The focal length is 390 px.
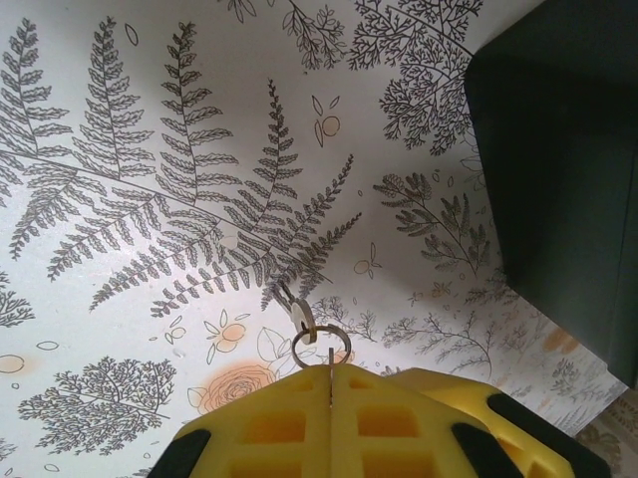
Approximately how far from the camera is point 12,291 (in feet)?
0.410

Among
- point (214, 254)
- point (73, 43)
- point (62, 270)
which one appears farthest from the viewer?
point (214, 254)

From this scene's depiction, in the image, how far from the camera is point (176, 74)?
0.369 feet

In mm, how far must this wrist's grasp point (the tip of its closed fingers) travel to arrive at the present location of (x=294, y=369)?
122

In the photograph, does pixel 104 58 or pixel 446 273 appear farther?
pixel 446 273

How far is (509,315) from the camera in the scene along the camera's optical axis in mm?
282

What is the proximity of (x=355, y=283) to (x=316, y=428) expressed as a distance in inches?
5.15

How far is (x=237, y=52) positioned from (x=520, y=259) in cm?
18.2

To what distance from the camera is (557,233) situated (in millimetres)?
166

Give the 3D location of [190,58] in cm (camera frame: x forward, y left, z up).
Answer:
(11.2, 3.8, 5.3)

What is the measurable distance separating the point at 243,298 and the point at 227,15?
107mm

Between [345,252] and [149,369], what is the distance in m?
0.100

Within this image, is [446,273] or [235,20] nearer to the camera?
[235,20]

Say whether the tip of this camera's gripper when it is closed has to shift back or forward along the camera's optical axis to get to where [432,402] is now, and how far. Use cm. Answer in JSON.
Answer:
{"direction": "back", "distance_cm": 2.3}

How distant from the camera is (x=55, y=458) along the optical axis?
171mm

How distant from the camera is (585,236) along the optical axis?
15.1cm

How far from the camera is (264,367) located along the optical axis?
0.648 ft

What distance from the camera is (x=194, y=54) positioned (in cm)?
11.2

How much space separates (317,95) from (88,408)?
0.160m

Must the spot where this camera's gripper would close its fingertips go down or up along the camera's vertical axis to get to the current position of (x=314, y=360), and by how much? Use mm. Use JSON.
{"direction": "down", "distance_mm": 32}

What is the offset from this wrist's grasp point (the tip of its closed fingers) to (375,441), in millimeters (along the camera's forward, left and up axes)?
(-34, -6, 3)

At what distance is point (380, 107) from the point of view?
146 mm

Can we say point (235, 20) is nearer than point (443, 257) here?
Yes

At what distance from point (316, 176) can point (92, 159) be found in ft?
0.248

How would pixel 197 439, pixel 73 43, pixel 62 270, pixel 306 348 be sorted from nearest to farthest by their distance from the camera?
pixel 197 439, pixel 73 43, pixel 62 270, pixel 306 348

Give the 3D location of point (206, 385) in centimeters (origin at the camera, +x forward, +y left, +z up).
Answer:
(18.7, 5.6, -7.1)

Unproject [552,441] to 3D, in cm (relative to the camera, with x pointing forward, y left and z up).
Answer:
(10.4, -6.2, -5.5)
